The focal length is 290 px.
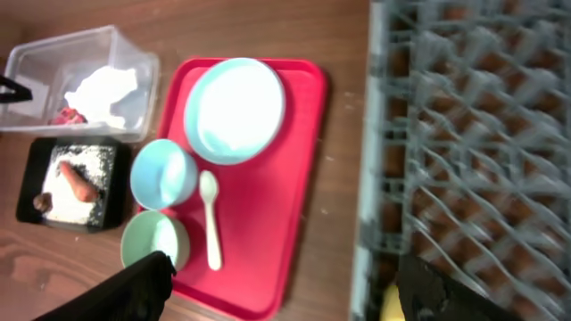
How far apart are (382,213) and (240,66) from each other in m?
0.33

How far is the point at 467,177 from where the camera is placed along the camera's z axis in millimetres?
354

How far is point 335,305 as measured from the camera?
0.39 m

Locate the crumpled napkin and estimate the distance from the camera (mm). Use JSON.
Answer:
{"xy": [106, 89], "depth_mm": 579}

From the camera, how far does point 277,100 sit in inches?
18.42

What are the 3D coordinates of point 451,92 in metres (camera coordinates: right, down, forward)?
(0.220, -0.088, 0.375)

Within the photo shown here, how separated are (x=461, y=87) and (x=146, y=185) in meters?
0.52

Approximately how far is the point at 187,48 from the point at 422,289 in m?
0.60

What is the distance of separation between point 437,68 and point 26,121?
812 millimetres

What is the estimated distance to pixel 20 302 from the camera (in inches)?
24.20

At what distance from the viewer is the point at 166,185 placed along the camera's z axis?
0.52 meters

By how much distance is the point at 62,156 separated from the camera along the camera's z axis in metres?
0.64

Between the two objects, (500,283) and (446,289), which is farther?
(500,283)

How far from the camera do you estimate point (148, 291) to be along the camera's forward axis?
8.0 cm

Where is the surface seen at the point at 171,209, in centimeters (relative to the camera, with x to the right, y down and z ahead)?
(-19.7, 8.9, 51.4)

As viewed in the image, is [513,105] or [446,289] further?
[513,105]

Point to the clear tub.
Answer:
(37, 66)

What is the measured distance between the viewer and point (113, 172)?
53.6 cm

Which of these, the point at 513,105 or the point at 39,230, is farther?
the point at 39,230
